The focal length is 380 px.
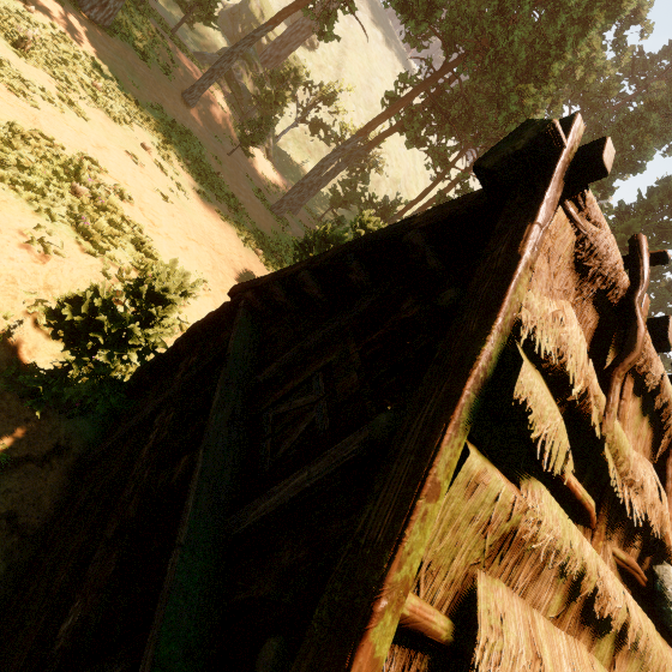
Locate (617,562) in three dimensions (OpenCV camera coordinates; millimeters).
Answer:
(2427, 1948, 3263)

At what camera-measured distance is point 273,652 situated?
1705mm

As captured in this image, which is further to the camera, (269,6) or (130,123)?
(269,6)

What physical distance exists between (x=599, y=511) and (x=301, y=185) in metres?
26.6

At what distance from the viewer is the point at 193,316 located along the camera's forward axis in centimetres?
1109

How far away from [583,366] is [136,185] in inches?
557

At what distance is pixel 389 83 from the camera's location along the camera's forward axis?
69724 millimetres

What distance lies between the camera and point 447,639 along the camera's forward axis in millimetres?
1784

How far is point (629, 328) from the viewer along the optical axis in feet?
10.5

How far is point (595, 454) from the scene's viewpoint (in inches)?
119

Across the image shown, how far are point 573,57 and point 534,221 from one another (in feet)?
100

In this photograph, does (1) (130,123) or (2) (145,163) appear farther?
(1) (130,123)

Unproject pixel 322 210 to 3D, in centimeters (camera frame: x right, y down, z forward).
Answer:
(-142, -1329, 4072)

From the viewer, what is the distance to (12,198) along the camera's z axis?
303 inches

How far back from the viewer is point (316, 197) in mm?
41958

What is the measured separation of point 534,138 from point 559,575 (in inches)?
118

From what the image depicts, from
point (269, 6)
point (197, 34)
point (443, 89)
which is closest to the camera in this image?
point (443, 89)

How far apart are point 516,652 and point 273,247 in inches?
949

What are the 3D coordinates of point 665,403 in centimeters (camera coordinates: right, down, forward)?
(360, 74, 413)

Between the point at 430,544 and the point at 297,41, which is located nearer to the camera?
the point at 430,544

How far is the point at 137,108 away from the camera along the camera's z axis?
17.6m

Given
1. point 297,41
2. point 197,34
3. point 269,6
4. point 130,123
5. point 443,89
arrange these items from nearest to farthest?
point 130,123 < point 443,89 < point 297,41 < point 197,34 < point 269,6

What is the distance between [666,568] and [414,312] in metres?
3.29
